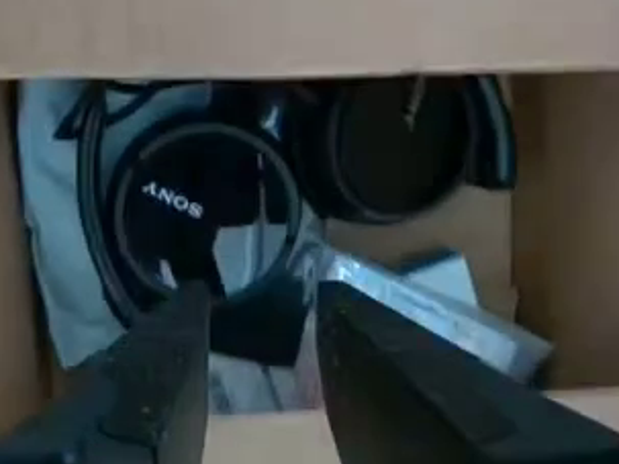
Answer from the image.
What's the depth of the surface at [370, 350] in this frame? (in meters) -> Maybe 0.083 m.
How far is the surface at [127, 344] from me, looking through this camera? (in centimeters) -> 7.8 cm from the camera.
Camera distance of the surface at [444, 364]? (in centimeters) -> The camera is 7.8 cm from the surface at [444, 364].
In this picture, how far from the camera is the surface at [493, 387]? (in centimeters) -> Approximately 7.4 cm.
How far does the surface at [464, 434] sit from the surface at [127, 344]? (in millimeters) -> That's roughly 39 mm.
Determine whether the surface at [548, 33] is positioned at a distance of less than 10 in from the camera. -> yes
